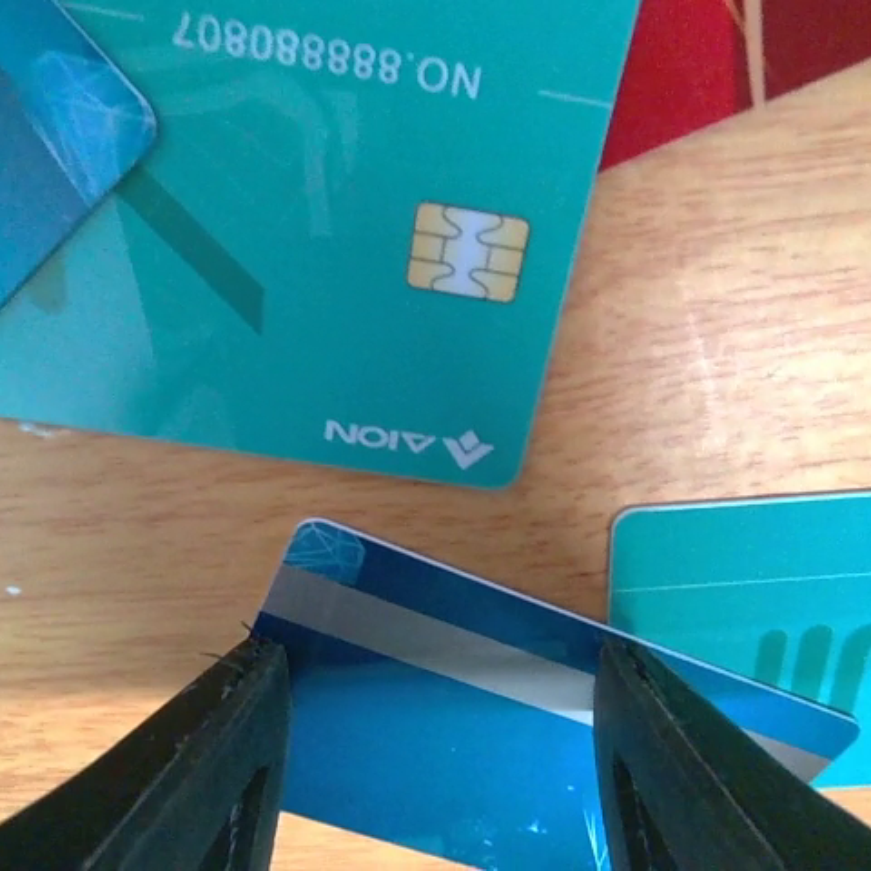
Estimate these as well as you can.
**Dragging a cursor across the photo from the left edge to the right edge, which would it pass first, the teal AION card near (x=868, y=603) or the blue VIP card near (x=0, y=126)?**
the blue VIP card

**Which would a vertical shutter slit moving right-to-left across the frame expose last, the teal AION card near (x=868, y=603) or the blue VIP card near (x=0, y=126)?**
the blue VIP card

